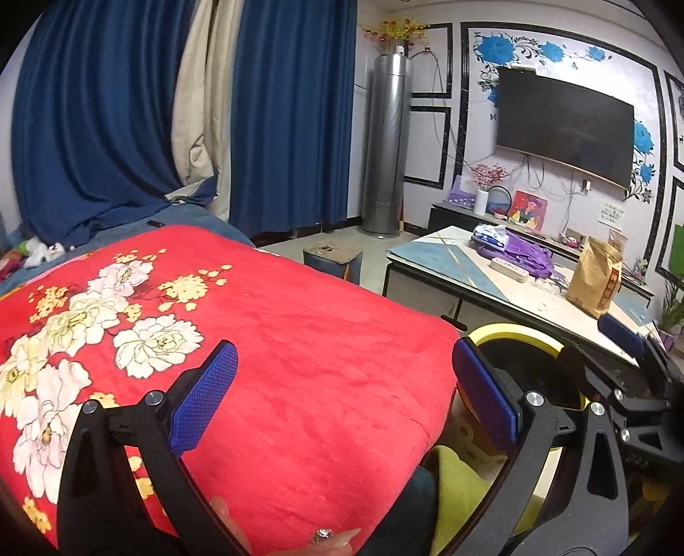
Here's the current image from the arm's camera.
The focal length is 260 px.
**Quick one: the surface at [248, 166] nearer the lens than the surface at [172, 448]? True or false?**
False.

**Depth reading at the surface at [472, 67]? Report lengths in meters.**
1.60 metres.

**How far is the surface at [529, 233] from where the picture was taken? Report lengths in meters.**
1.51 metres.

